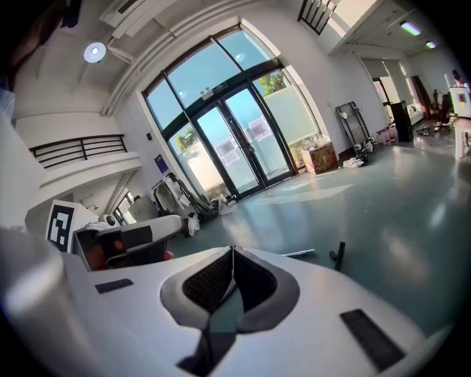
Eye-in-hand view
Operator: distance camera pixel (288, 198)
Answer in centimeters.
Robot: 185.9
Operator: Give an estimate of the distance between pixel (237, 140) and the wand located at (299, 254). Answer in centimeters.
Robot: 244.1
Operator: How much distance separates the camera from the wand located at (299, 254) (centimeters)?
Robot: 85.8
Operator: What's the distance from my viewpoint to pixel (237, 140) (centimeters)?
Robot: 252.0
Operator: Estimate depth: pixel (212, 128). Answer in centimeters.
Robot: 251.2
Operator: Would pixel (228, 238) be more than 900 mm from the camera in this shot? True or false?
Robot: True
